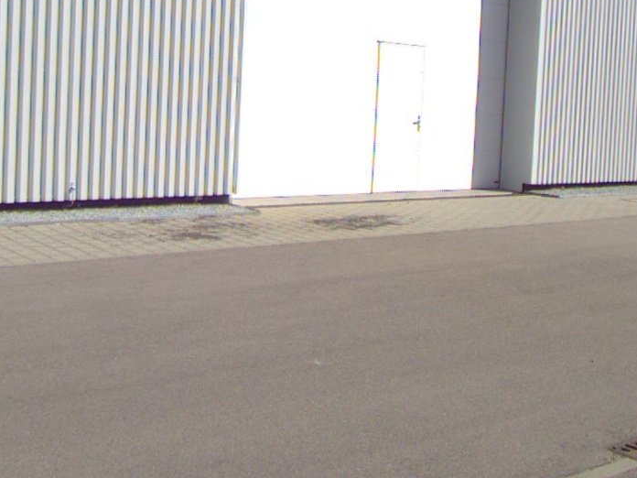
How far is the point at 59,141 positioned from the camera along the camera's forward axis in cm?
971

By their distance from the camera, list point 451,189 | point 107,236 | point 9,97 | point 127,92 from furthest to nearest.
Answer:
point 451,189
point 127,92
point 9,97
point 107,236

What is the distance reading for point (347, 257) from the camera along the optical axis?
8.62 metres

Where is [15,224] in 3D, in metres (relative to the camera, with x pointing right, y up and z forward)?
(-2.97, 0.11, 8.60)

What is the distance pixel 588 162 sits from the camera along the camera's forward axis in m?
17.2

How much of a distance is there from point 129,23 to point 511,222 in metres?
5.23

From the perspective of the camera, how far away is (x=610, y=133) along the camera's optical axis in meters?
17.6

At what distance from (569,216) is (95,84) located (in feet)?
21.5

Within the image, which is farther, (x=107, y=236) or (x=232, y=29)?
(x=232, y=29)

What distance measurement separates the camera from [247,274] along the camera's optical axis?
743 centimetres

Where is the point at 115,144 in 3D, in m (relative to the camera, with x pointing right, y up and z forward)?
(-2.35, 1.04, 10.19)

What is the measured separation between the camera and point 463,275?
8.25 m

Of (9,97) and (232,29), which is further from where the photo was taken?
(232,29)

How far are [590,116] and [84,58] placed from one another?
416 inches

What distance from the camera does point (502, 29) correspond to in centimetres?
1596

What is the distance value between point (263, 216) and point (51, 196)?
7.99 ft

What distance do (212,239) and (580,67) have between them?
10119 millimetres

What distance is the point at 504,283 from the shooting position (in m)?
8.11

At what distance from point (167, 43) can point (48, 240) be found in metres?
3.43

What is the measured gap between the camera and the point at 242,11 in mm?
12023

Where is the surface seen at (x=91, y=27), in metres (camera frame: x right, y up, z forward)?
(-2.54, 2.27, 9.73)

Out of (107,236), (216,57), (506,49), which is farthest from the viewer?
(506,49)

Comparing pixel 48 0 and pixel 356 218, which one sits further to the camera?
pixel 356 218
